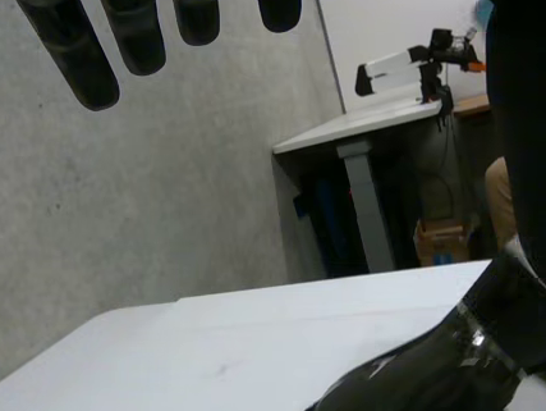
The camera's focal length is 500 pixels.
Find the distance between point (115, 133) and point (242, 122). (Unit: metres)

It's about 0.611 m.

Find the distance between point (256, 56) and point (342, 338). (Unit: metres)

It's about 1.440 m.

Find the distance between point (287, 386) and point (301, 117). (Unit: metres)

It's about 1.741 m.

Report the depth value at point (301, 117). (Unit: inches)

Looks like 84.4 in.

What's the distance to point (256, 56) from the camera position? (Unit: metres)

That's 1.820 m.

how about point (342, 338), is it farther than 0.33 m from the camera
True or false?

True.

